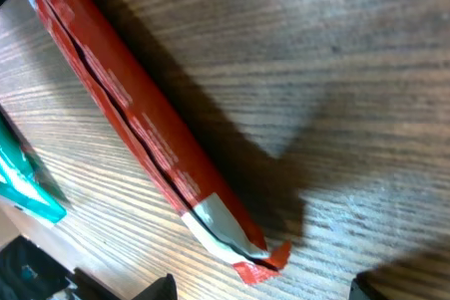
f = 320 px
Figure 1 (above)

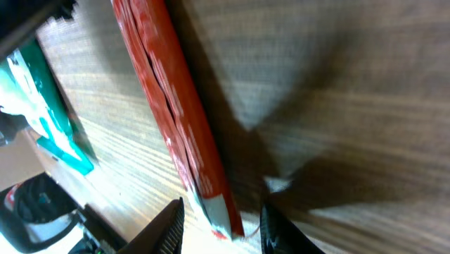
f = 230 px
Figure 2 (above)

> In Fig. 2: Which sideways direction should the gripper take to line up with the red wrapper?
Left.
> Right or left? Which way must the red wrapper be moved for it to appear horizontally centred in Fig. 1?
Right.
